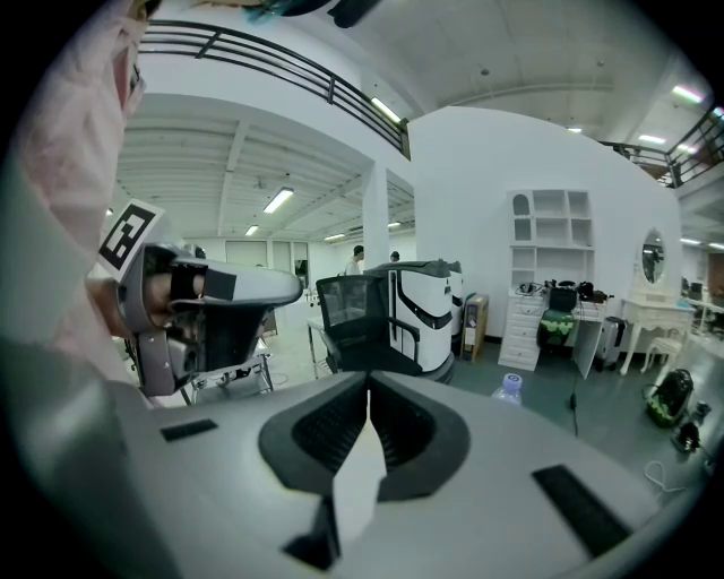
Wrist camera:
1. From the camera's viewpoint, is point (x=431, y=153) closer in than point (x=482, y=191)? (Y/N)
N
2. From the camera's viewpoint, is point (x=256, y=157) closer in than point (x=308, y=303)? (Y/N)
Y
3. From the camera's viewpoint, is point (x=434, y=336) closer in than point (x=434, y=190)? (Y/N)
Y
4. Where along the depth axis is point (x=270, y=366), counting from the camera?
2.00 meters
5. What's the straight distance from point (x=256, y=157) over to point (x=308, y=303)?
3.03 meters
